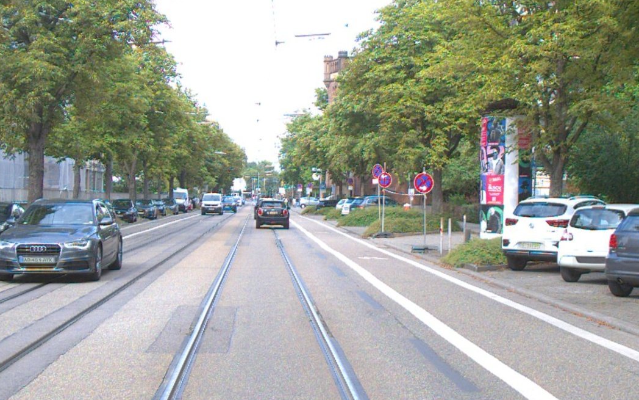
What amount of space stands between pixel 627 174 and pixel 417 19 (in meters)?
13.2

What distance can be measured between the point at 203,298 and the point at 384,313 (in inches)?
119

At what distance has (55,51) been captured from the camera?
113ft

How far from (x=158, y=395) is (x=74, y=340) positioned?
309 centimetres

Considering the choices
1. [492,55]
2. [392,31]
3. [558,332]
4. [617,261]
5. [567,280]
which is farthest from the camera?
[392,31]

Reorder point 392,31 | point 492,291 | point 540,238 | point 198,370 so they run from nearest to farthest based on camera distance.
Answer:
point 198,370 < point 492,291 < point 540,238 < point 392,31

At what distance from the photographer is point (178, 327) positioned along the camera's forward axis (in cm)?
1163

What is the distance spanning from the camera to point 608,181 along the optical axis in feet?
108

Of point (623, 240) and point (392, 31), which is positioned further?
point (392, 31)

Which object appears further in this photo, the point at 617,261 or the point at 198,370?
the point at 617,261

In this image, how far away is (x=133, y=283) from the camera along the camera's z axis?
17.8 metres

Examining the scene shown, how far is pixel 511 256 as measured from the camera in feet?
74.6

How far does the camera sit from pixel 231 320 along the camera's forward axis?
12281mm

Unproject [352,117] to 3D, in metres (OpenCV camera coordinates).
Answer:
(2.29, -5.59, 70.39)

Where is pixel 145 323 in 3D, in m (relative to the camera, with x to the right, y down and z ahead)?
(-2.09, 1.42, 11.74)

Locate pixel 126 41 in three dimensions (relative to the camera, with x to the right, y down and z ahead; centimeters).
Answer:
(-699, -547, 3534)

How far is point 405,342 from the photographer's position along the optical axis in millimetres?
10678

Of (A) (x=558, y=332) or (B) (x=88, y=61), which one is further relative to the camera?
(B) (x=88, y=61)

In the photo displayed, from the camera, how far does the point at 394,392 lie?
7.77m

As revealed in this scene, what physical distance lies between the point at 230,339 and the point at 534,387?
3.64 m

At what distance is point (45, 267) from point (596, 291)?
984 cm

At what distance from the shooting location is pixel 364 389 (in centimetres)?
800

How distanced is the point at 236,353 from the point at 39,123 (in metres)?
25.5
